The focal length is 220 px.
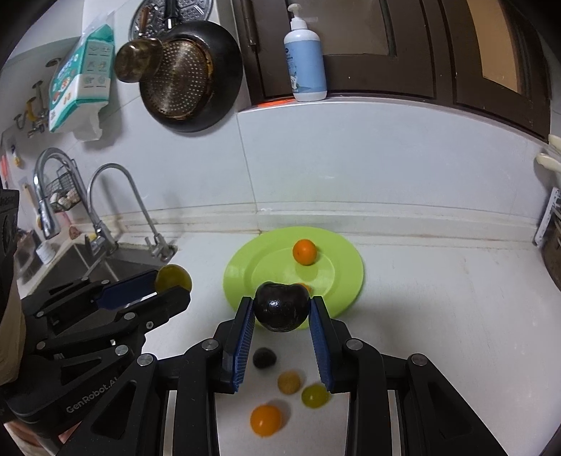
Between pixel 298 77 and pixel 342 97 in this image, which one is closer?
pixel 298 77

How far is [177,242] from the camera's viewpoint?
49.0 centimetres

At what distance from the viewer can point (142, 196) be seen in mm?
511

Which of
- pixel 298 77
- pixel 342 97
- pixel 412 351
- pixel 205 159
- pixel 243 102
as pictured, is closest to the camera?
pixel 412 351

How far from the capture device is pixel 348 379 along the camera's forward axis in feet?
0.194

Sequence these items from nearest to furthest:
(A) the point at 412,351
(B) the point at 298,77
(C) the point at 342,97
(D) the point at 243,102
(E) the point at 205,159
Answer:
(A) the point at 412,351 → (B) the point at 298,77 → (C) the point at 342,97 → (D) the point at 243,102 → (E) the point at 205,159

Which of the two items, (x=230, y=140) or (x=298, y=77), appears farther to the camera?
(x=230, y=140)

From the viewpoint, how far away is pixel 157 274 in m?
0.148

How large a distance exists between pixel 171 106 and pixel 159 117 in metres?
0.041

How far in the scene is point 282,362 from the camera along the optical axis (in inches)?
9.00

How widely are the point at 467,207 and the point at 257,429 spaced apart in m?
0.495

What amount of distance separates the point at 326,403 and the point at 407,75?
0.513 meters

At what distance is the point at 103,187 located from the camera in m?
0.529

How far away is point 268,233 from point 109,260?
49.5 cm

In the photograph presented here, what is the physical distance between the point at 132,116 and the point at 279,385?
1.875 feet

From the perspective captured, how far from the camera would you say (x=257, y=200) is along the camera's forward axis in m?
0.440

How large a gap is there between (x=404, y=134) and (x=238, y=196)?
13.25 inches

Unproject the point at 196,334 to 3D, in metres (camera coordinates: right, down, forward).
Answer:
(-0.121, 0.151, 0.275)

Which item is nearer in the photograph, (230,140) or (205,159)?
(230,140)

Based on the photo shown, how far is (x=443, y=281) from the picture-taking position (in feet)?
0.912

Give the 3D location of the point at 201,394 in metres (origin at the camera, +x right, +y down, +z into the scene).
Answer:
(-0.024, 0.048, 0.048)

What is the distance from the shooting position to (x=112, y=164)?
0.306 m

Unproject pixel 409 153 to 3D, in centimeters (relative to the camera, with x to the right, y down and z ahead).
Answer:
(21.5, -12.9, 31.1)
